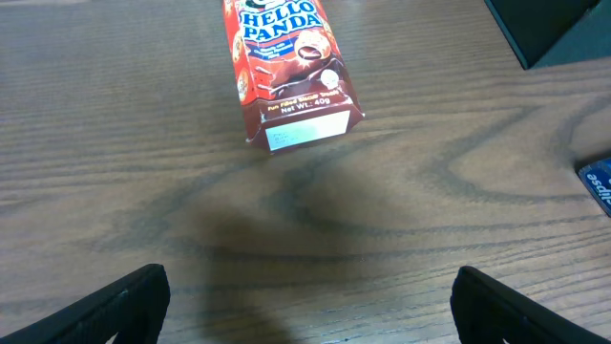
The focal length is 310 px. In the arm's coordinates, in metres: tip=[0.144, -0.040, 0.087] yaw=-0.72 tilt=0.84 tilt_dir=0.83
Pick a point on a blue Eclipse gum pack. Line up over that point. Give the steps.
Blue Eclipse gum pack: at (595, 173)
Going straight down, the gripper lands at: (300, 289)
Error right in the image ~ 0.203 m
Error up in the image ~ 0.077 m
Image right, in the arm's axes = (cos(yaw), sin(yaw)) = (cos(-0.72), sin(-0.72)) = (0.752, -0.659)
Image up, in the arm's axes = (-sin(yaw), cos(yaw)) = (0.659, 0.752)
Move = error right * image right + error up * image up = 0.203 * (0.752, -0.659) + 0.077 * (0.659, 0.752) = (0.203, -0.076) m
New position = tip + move = (0.144, -0.040) + (0.203, -0.076) = (0.347, -0.116) m
Distance to move = sqrt(0.203**2 + (-0.076)**2) = 0.217 m
Lined up already (within 0.02 m)? 0.217 >= 0.02, so no
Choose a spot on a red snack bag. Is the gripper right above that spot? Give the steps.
Red snack bag: at (296, 91)
Going straight down, the gripper lands at: (300, 289)
Error right in the image ~ -0.005 m
Error up in the image ~ 0.114 m
Image right, in the arm's axes = (cos(yaw), sin(yaw)) = (cos(-0.72), sin(-0.72)) = (0.752, -0.659)
Image up, in the arm's axes = (-sin(yaw), cos(yaw)) = (0.659, 0.752)
Move = error right * image right + error up * image up = -0.005 * (0.752, -0.659) + 0.114 * (0.659, 0.752) = (0.071, 0.089) m
New position = tip + move = (0.144, -0.040) + (0.071, 0.089) = (0.215, 0.049) m
Distance to move = sqrt(0.071**2 + 0.089**2) = 0.114 m
Lined up (within 0.02 m)? 0.114 >= 0.02, so no
